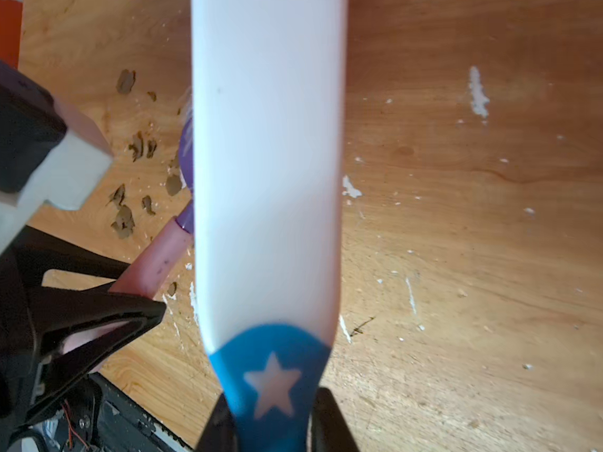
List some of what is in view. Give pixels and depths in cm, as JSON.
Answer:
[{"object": "white-backed scrubbing brush", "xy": [269, 119], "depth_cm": 6.2}]

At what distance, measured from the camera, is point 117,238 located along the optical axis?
0.400 meters

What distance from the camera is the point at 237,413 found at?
71mm

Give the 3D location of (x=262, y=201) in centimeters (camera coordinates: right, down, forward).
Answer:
(-0.7, -0.4, 6.4)

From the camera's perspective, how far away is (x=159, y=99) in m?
0.360

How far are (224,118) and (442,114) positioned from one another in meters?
0.185

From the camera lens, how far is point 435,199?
0.708 feet

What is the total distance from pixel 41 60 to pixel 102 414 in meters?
0.502

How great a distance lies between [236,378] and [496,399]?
18.4cm

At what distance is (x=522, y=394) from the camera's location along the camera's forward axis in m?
0.195

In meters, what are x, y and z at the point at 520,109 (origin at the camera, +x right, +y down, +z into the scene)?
(0.115, -0.058, 0.193)

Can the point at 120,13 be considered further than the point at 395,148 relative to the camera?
Yes

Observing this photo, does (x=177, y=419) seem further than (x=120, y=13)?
No

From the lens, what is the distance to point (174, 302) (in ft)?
1.128

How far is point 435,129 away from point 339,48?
172mm

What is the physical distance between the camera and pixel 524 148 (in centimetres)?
19.3

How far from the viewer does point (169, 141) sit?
1.147 feet

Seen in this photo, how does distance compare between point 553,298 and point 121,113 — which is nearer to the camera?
point 553,298
